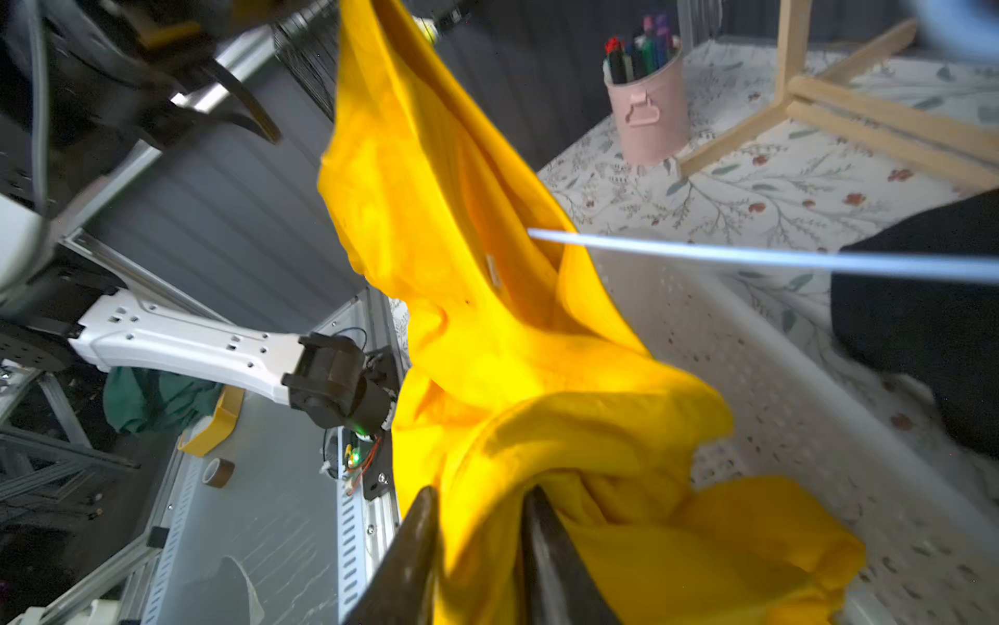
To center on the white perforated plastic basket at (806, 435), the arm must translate right.
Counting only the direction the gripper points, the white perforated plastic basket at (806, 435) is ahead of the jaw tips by 0.094 meters.
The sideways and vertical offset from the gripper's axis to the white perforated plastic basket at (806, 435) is 0.192 meters to the right and 0.070 meters down.
